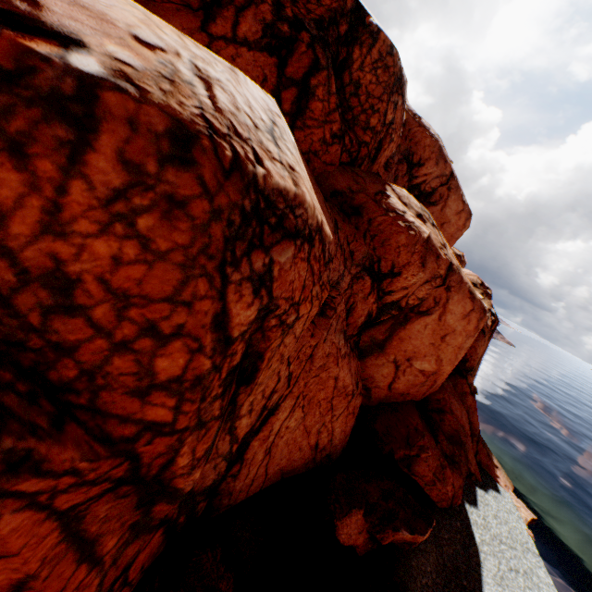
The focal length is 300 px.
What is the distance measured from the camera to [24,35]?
3104 mm

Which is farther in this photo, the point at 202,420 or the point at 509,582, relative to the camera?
the point at 509,582

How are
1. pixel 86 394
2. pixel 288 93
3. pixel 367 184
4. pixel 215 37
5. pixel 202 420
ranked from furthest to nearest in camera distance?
pixel 367 184 → pixel 288 93 → pixel 215 37 → pixel 202 420 → pixel 86 394

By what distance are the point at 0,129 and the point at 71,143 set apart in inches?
24.8

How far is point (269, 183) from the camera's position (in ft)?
17.3

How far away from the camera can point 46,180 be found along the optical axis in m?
3.52

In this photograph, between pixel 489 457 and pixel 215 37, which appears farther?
pixel 489 457

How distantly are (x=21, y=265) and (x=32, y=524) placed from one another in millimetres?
3588

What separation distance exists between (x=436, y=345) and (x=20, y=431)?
69.7 feet

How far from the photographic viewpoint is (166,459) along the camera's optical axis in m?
5.27

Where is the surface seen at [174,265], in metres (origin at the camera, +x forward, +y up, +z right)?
(4.27, 0.43, -1.76)

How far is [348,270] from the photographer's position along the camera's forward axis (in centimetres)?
1354

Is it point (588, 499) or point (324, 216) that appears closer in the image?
point (324, 216)

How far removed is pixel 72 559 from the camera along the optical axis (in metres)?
4.96

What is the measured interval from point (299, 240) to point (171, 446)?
463 cm

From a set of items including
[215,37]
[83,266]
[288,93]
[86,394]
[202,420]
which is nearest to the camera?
[83,266]

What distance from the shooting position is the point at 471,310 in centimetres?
2119

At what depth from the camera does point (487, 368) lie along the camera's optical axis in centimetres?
7006

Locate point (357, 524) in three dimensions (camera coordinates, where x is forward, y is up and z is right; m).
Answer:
(11.79, -9.12, 2.45)

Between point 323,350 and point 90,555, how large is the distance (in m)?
8.38

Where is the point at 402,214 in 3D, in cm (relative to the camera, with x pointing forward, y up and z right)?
(1555, 430, 561)

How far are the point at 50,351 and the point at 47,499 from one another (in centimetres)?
209

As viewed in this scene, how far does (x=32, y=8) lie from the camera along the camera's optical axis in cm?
345
